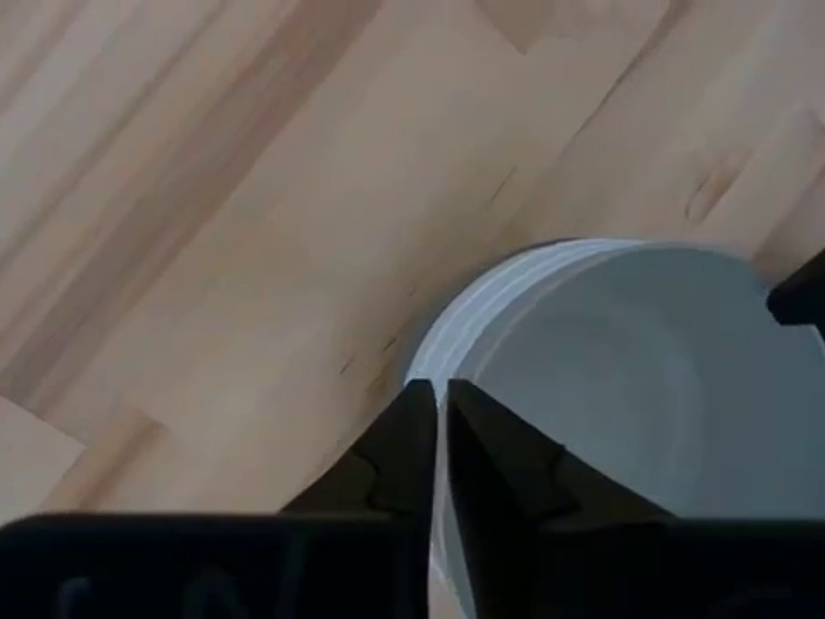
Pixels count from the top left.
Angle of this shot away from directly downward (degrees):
19 degrees
